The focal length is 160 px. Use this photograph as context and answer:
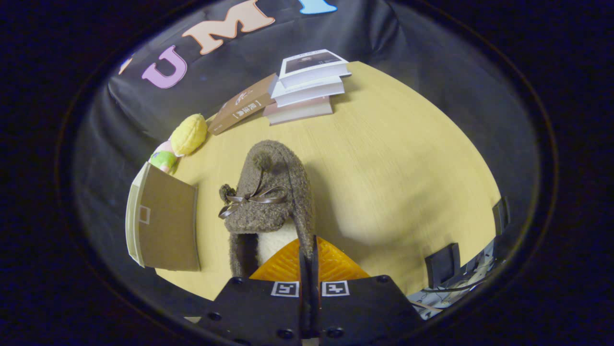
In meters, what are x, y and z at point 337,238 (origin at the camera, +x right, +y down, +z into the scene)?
(0.042, 0.105, 0.225)

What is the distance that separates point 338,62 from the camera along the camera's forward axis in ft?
0.881

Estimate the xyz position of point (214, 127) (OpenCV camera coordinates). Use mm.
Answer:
(-319, -195, 423)

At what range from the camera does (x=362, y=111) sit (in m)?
0.317

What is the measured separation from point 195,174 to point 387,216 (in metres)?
0.527

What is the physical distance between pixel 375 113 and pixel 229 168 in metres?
0.384

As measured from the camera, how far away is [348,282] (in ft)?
0.217

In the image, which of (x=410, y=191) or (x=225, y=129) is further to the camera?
(x=225, y=129)

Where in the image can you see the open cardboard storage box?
(162, 223)

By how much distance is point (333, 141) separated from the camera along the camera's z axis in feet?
0.998

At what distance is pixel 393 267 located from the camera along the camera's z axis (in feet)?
0.584

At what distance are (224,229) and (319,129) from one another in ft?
1.067

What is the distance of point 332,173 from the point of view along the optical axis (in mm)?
276

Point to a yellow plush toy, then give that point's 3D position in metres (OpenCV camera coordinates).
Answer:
(188, 134), at (-0.420, -0.174, 0.397)

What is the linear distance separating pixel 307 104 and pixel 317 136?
0.312ft

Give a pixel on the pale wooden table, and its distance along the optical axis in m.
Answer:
(394, 159), 0.253 m

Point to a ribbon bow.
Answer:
(269, 192)

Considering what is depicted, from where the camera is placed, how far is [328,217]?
0.245 metres

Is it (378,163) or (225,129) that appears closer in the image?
(378,163)

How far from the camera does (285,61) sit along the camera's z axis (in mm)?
374

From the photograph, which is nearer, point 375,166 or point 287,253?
point 287,253
